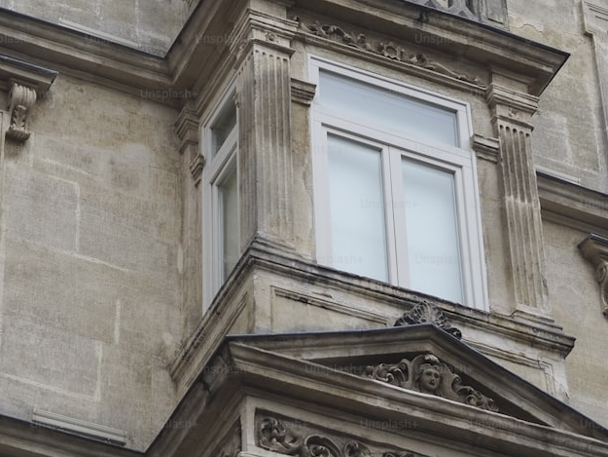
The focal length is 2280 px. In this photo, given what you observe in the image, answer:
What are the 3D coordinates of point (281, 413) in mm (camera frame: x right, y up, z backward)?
(-155, -1279, -15807)

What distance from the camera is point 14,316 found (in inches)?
671

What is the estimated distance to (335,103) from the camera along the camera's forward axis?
18.0m

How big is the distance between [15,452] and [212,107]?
12.1ft

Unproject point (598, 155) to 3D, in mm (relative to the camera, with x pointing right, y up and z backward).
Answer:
(2690, 666, -20883)

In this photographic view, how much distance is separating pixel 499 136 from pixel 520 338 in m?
1.98

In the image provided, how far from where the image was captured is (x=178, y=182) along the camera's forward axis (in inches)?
728

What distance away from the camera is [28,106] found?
18203mm

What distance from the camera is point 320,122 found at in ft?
58.3

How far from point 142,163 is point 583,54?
521 centimetres

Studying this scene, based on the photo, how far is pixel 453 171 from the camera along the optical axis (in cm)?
1816

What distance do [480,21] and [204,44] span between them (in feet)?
7.49

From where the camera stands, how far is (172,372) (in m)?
17.3

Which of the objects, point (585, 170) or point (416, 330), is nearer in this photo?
point (416, 330)

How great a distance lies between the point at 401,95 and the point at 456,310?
215 cm

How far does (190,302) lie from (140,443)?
1.38m

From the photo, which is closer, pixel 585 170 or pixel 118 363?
pixel 118 363

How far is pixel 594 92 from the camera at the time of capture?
21.4 metres

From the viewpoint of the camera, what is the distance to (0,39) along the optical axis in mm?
18511

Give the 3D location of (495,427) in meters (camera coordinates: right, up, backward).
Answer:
(1.37, -1.41, -16.31)
